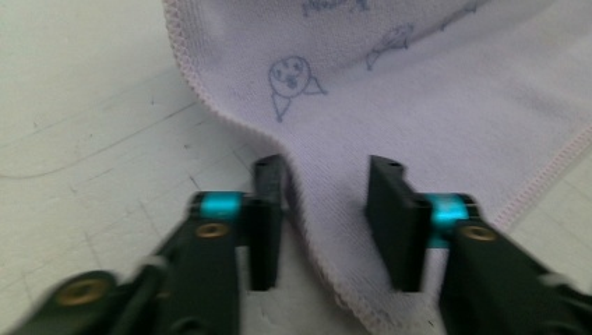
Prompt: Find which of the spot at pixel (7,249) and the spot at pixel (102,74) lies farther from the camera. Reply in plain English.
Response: The spot at pixel (102,74), I'd say.

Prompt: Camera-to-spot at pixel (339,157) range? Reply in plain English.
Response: Somewhere near 0.106 m.

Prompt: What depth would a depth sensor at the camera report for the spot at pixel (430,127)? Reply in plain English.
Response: 0.120 m or so.

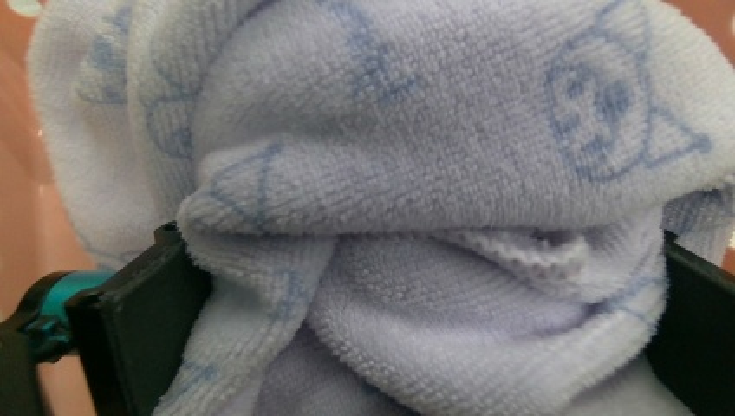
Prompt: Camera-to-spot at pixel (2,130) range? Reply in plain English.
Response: Somewhere near 0.164 m.

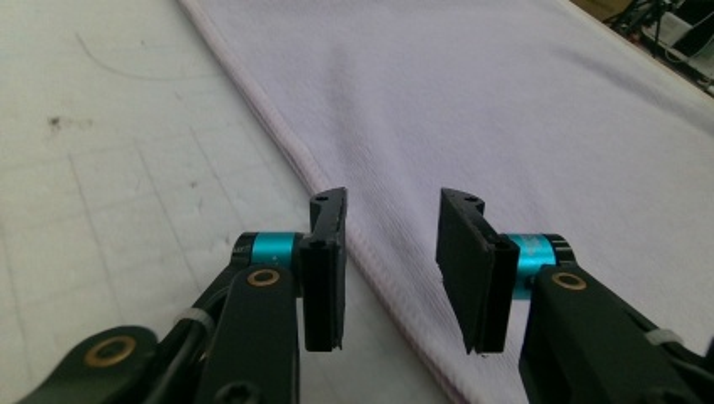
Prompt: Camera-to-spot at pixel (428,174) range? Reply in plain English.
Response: Somewhere near 0.167 m.

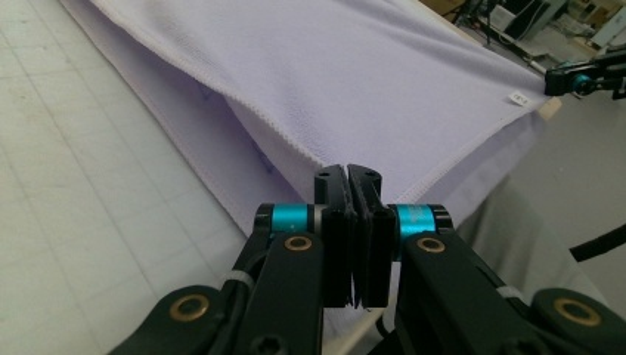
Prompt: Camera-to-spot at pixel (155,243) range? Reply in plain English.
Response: Somewhere near 0.124 m.

